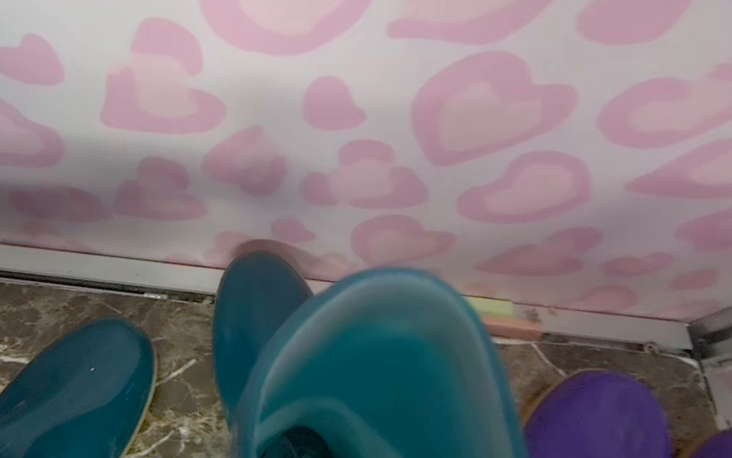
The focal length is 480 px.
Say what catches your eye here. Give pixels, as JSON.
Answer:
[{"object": "lettered teal boot", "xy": [393, 382]}]

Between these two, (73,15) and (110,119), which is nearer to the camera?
(73,15)

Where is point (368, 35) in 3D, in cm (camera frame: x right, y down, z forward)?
(-0.1, -7.9, 21.5)

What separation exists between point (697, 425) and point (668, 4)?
338mm

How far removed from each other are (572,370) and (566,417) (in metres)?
0.065

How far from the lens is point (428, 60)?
231mm

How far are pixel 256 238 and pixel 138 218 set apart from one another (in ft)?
0.295

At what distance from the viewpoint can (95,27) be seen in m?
0.193

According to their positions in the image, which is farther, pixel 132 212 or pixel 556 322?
pixel 556 322

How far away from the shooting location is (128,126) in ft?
0.808

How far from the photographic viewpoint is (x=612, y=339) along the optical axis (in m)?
0.479

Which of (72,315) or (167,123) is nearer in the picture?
(167,123)

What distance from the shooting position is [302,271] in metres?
0.406

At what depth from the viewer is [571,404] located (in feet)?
1.240

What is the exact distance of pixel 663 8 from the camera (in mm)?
222

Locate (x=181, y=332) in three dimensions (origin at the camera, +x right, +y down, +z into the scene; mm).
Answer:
(-141, 75, 346)

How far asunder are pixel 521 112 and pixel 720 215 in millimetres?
164

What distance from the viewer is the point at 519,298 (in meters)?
0.460
